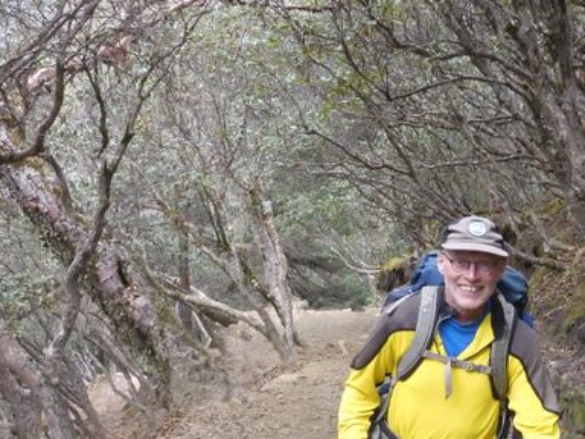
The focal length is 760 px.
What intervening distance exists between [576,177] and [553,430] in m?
3.27

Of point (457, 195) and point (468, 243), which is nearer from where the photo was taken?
point (468, 243)

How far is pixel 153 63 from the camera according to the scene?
27.5 feet

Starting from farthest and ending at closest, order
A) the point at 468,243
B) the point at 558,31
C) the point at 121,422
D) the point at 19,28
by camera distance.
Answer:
the point at 121,422 → the point at 19,28 → the point at 558,31 → the point at 468,243

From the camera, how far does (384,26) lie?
25.3 feet

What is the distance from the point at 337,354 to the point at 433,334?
1153 cm

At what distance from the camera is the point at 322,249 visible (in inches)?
1004

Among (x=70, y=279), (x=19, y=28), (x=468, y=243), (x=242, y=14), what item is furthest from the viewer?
(x=242, y=14)

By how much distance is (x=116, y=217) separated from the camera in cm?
1340

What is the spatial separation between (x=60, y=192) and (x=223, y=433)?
3564 mm

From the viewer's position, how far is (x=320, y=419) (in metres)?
9.75

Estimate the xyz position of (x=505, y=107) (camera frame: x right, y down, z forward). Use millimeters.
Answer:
(2492, -1297, 8819)

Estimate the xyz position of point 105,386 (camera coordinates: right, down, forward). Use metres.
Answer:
(-4.84, 4.42, 20.28)

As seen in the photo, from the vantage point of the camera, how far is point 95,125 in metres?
13.5

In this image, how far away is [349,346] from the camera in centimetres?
1509

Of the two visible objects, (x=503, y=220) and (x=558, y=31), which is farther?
(x=503, y=220)

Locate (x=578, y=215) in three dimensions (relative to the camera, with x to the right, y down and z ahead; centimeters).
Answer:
(247, -4, 638)

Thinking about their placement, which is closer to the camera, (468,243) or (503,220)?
(468,243)

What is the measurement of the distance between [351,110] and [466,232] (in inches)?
352

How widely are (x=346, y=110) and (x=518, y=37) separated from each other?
606cm

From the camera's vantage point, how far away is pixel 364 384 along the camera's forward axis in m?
3.16

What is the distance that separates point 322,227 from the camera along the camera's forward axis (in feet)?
72.7

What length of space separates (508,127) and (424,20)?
5.87 feet
